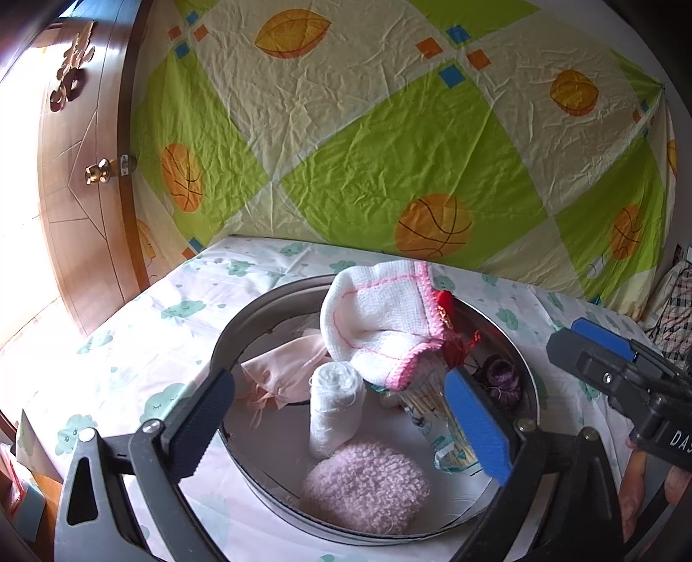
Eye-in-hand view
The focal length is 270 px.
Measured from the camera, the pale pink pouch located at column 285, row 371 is 17.9 cm away.
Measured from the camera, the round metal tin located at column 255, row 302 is 24.5 cm away.
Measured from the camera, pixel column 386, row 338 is 20.0 cm away.
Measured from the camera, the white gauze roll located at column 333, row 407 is 14.4 cm away.
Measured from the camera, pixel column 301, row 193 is 46.9 cm away.
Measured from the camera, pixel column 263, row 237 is 55.7 cm away.
